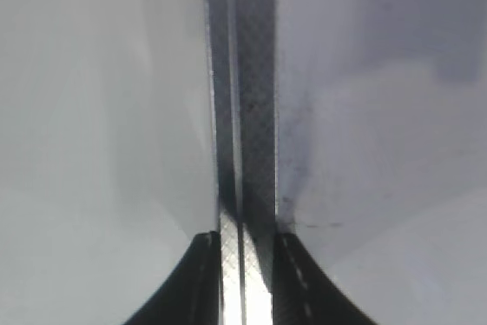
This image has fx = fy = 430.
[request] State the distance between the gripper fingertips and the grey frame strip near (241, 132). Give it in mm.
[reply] 38 millimetres, roughly.
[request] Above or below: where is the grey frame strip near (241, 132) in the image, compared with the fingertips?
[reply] The grey frame strip near (241, 132) appears above the fingertips in the image.
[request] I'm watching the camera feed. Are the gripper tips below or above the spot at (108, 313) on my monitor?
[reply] In the photo, the gripper tips are above the spot at (108, 313).
